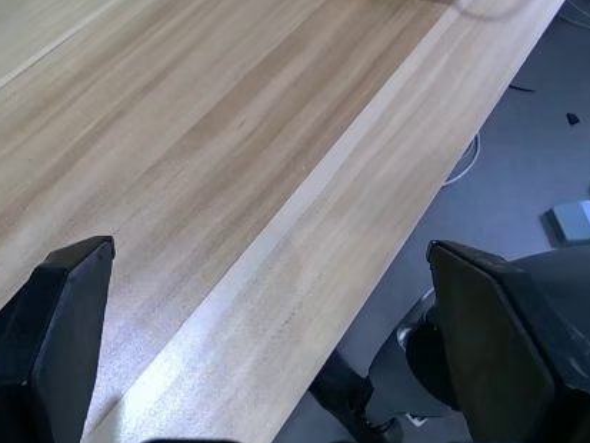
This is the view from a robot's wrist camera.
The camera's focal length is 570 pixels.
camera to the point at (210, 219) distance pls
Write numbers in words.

Nine inches

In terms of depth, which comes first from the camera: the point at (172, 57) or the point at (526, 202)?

The point at (172, 57)

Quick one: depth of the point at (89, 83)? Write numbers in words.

Ten inches

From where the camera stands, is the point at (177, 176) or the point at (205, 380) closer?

The point at (205, 380)

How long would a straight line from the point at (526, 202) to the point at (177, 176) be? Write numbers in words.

Thirty-seven inches

